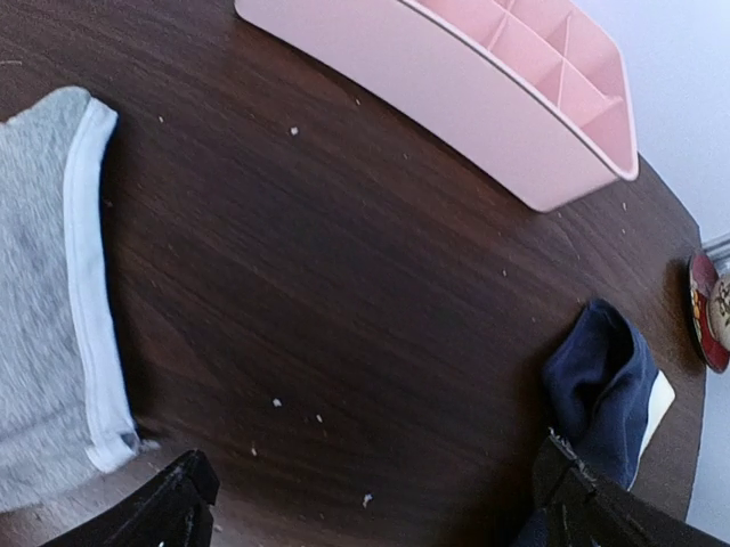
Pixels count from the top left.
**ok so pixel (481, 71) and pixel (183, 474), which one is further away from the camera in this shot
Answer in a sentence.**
Pixel (481, 71) is the farther one.

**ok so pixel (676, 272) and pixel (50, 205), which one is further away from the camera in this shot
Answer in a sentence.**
Pixel (676, 272) is the farther one.

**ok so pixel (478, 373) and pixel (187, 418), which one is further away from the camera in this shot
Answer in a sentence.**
Pixel (478, 373) is the farther one.

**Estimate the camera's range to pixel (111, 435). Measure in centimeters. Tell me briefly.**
Approximately 12.3 cm.

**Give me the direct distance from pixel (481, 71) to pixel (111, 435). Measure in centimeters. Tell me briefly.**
roughly 25.3 cm

